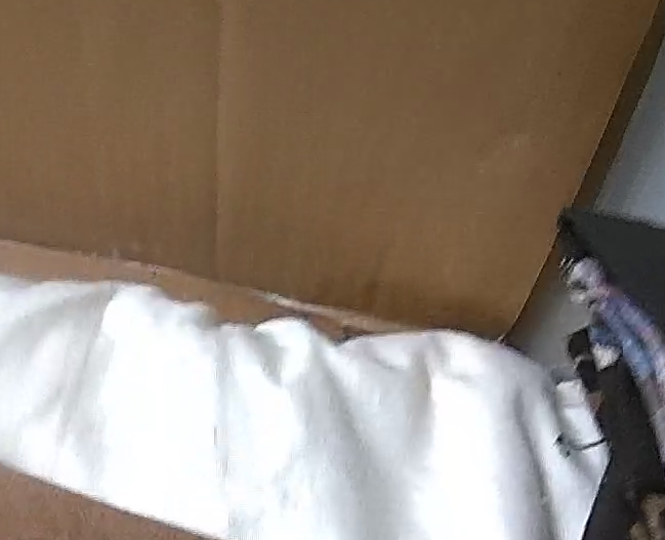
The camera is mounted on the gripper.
Which object, point (65, 376) or point (312, 289), has more distance to the camera?
That's point (312, 289).
what is distance of point (456, 365) to the camera
Measure in centimetres.
22.1 centimetres or so.
depth from camera for point (401, 447)
Measure in centimetres.
Maybe 19.5 centimetres.
